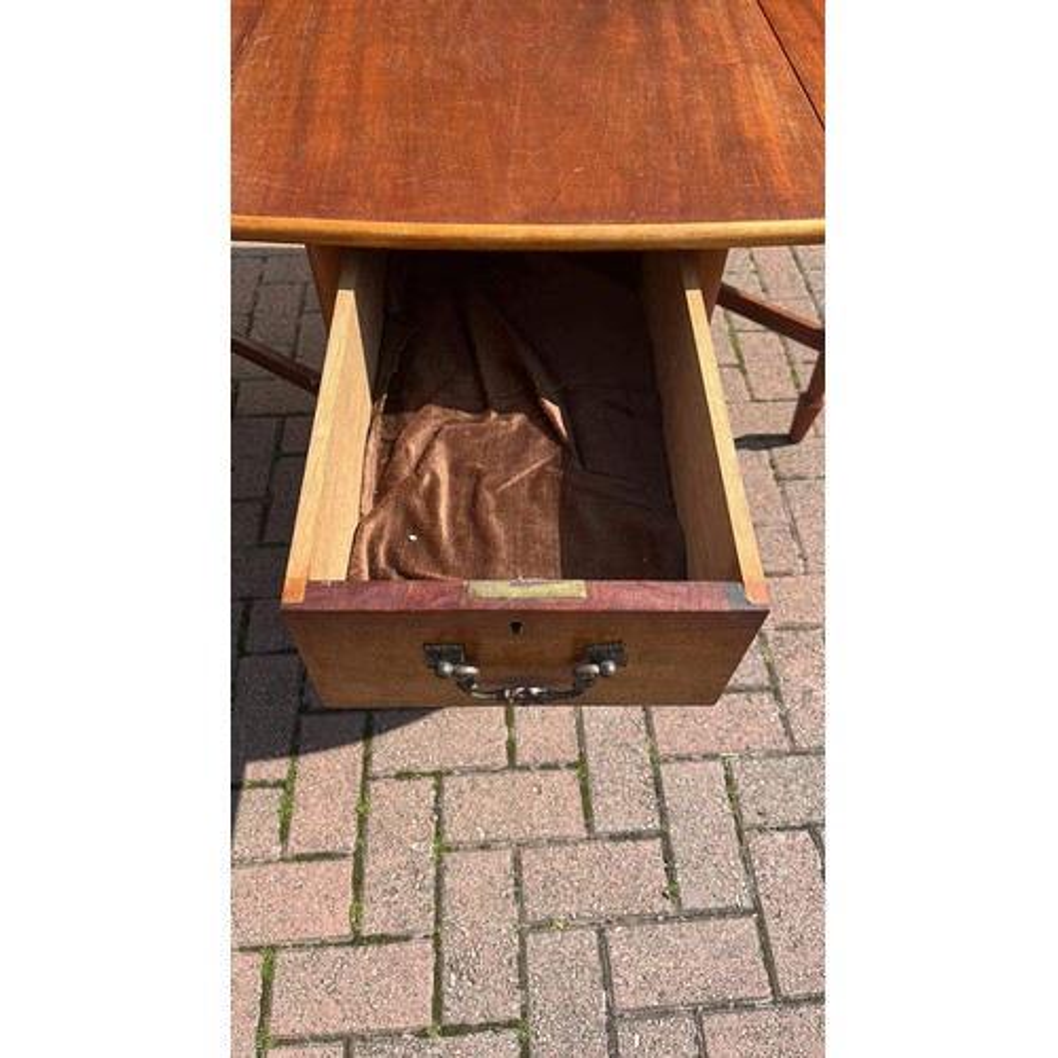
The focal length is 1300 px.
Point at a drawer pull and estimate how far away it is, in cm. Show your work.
Pixel: (470, 676)
Opposite edges: (434, 673), (627, 663)
Span in the image = √((627 - 434)² + (673 - 663)²) = 193 px
Physical span ≈ 12.0 cm
Distance from the camera = focal length × physical span / span in the image = 1300 × 12.0 / 193 = 80.8 cm
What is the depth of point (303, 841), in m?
1.06
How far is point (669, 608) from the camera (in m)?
0.78
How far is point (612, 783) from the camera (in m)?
1.10
